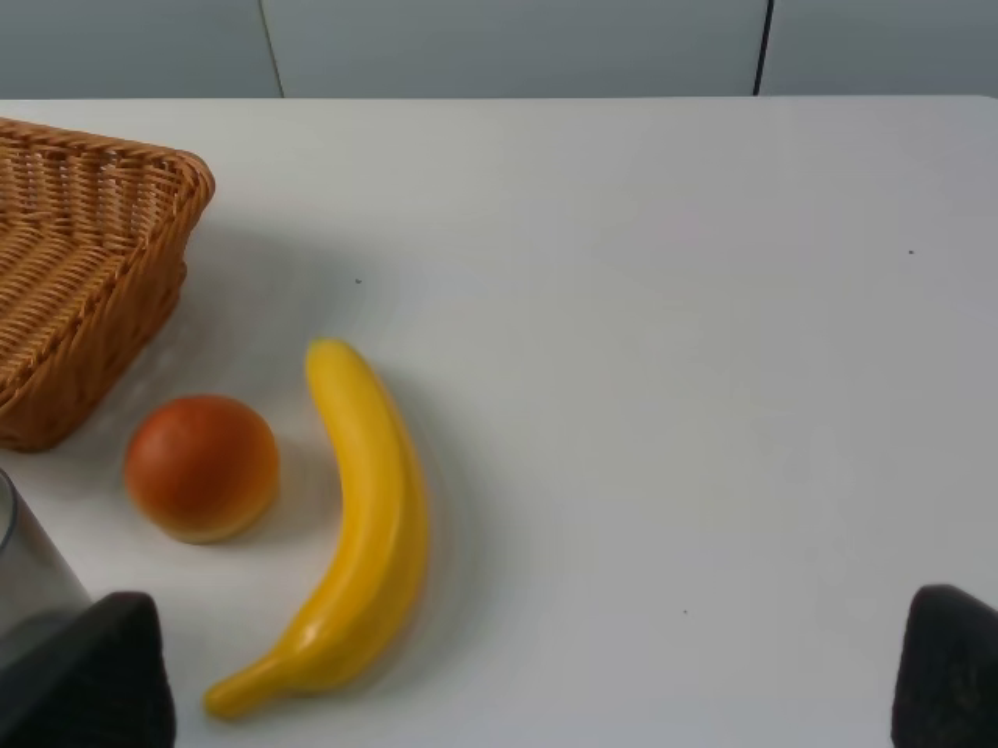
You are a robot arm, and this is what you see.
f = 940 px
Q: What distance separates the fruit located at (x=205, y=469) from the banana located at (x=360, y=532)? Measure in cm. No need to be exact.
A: Approximately 7 centimetres.
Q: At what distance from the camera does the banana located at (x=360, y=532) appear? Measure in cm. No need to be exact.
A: The depth is 39 centimetres.
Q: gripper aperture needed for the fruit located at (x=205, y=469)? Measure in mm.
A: It's about 66 millimetres across.
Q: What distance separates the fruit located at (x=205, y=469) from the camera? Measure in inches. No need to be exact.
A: Approximately 16 inches.
